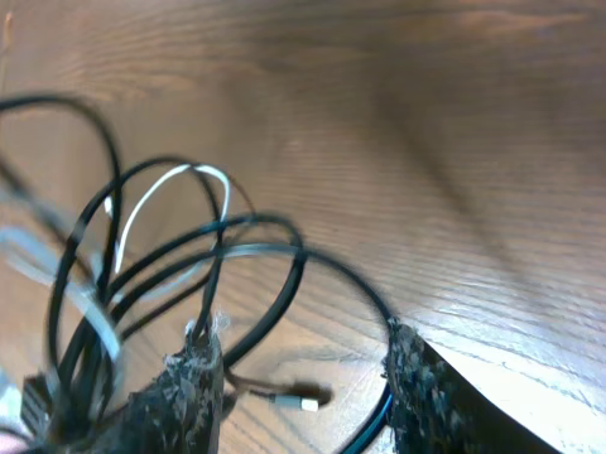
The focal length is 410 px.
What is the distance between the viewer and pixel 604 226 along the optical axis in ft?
0.565

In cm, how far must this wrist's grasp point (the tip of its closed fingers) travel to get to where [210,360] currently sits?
1.9

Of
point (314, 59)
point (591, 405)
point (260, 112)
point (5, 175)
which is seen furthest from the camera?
point (5, 175)

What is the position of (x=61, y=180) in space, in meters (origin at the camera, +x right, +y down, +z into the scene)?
(-0.340, -0.065, 0.565)

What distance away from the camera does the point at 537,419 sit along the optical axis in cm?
18.4

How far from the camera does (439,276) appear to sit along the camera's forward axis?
0.709 ft

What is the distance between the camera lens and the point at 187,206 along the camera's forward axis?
365mm

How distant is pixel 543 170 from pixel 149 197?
34.4 centimetres

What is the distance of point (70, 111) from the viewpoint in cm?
55.7

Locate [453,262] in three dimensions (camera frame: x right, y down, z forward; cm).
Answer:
(7.7, 1.8, 21.2)

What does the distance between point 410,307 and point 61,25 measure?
66.2 centimetres

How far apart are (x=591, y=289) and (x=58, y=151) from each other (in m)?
0.636

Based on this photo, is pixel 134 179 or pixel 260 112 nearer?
pixel 260 112

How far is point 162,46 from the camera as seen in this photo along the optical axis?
0.408 meters

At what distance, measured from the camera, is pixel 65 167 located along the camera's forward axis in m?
0.560

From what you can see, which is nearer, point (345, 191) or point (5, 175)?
point (345, 191)

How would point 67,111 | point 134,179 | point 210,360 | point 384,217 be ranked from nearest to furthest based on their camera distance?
point 210,360 → point 384,217 → point 134,179 → point 67,111

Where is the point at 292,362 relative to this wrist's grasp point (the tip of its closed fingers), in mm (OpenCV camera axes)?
(-5, 58, 183)

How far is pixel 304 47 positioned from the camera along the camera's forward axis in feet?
0.932

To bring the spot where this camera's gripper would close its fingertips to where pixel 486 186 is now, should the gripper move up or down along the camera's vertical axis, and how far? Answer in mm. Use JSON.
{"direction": "up", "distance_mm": 55}

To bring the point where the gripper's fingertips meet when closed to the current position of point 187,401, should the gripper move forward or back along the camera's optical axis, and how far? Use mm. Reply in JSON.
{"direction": "back", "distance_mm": 22}

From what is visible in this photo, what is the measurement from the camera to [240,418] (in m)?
0.308

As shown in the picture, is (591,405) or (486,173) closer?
(591,405)

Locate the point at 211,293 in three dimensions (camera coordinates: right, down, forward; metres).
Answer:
(-0.076, 0.055, 0.338)

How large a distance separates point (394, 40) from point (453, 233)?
0.118m

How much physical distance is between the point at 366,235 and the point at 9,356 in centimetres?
73.2

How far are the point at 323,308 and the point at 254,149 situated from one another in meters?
0.132
